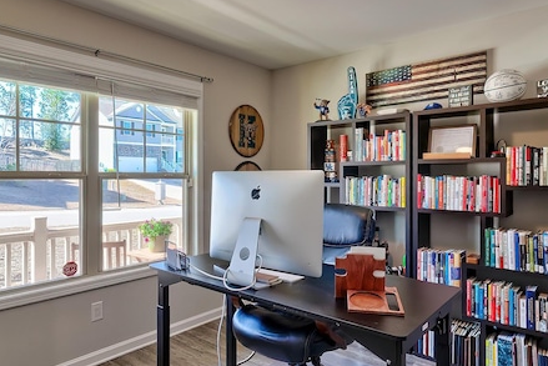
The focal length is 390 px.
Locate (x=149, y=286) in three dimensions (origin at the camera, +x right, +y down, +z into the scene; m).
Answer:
(-0.98, 0.81, 2.96)

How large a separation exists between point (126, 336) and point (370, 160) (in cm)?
230

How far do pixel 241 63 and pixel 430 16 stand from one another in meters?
1.68

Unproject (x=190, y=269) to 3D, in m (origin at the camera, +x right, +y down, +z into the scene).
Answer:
(-0.42, 0.44, 1.92)

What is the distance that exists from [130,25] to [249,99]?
4.29ft

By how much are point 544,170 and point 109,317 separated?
9.84ft

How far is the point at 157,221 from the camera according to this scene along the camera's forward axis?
313 centimetres

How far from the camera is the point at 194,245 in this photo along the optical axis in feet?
10.9

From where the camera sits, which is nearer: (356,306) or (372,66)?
(356,306)

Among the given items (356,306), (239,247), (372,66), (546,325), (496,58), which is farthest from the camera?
(372,66)

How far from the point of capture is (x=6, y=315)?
2192 millimetres

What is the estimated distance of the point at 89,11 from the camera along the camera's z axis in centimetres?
265

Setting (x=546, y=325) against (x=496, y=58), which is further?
(x=496, y=58)

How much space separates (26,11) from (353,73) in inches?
91.7

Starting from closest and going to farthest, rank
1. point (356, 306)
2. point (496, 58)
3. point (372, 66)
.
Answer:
point (356, 306) < point (496, 58) < point (372, 66)

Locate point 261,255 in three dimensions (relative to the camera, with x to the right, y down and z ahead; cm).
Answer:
(-6, 33, 175)

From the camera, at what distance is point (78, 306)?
2.53 metres

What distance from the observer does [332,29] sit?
3027 mm

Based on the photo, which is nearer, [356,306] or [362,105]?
[356,306]

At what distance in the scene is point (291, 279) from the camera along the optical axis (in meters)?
1.76

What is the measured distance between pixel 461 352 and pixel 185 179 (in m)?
2.45

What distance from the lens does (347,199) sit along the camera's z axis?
3.21 meters

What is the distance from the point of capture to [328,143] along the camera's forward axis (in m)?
3.46
